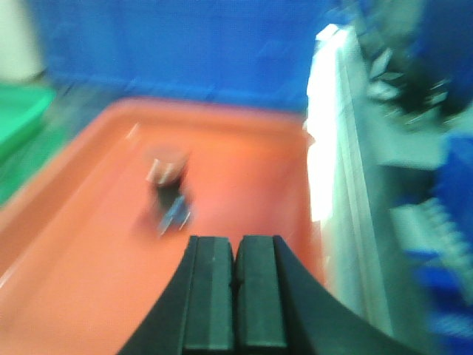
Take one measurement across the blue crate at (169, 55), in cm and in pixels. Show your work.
Real size: about 39.4 cm
Edge pixels: (45, 55), (312, 55)
Apparent size = 312 - 45 = 267 px
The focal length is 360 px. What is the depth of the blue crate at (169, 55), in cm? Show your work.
Depth = focal length * real size / apparent size = 360 * 39.4 / 267 = 53.1 cm
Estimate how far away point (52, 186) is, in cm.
33.9
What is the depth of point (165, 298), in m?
0.081
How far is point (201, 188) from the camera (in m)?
0.371
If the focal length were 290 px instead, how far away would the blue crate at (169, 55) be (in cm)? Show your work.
Depth = focal length * real size / apparent size = 290 * 39.4 / 267 = 42.8 cm
